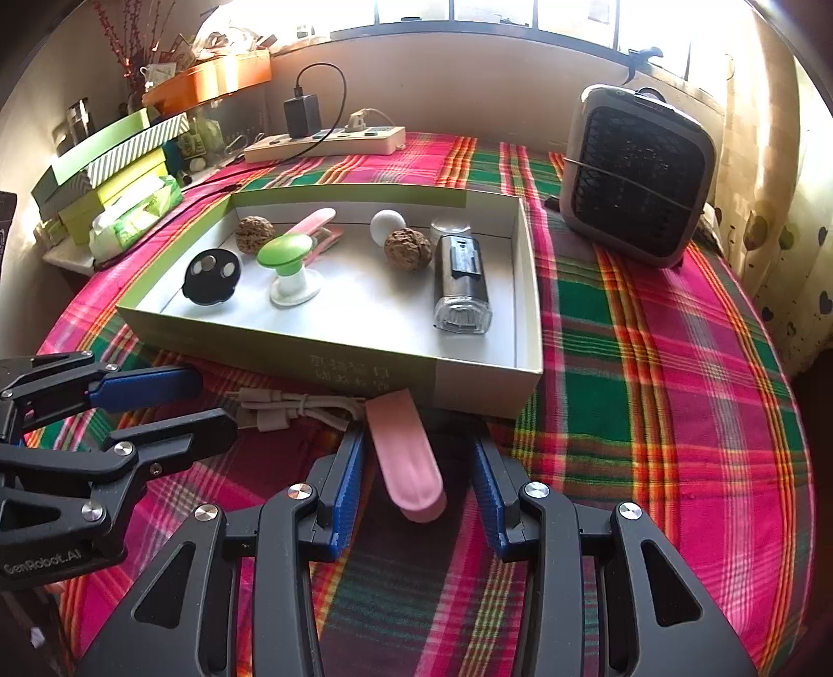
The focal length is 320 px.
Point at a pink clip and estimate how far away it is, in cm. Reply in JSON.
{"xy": [412, 476], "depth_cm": 9.7}
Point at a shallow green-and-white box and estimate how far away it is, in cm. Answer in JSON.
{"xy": [357, 349], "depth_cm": 11.3}
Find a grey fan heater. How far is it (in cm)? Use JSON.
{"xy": [640, 161], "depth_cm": 15.3}
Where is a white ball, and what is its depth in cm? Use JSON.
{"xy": [386, 222], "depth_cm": 19.6}
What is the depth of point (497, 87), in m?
0.390
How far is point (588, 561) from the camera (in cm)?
9.3
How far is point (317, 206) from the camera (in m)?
0.227
